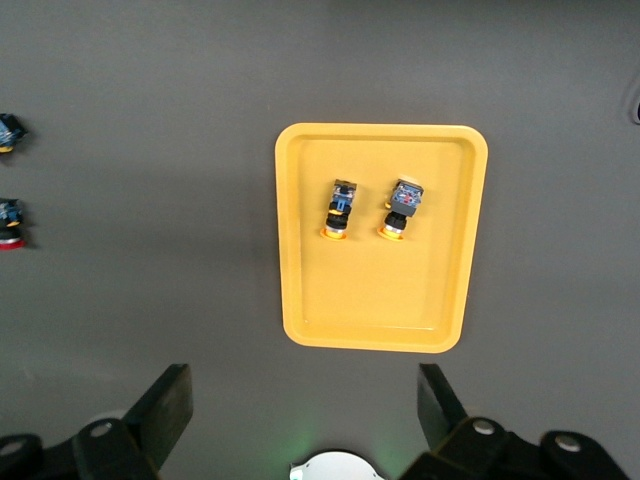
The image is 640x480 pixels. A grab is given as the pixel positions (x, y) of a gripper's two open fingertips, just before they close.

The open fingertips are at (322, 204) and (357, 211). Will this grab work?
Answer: Yes

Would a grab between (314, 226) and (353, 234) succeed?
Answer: Yes

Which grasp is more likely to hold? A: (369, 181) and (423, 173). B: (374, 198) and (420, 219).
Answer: B

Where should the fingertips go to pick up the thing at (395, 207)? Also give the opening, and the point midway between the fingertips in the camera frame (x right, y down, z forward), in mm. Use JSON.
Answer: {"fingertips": [[379, 199], [417, 214]], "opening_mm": 57, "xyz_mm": [103, -46, 529]}

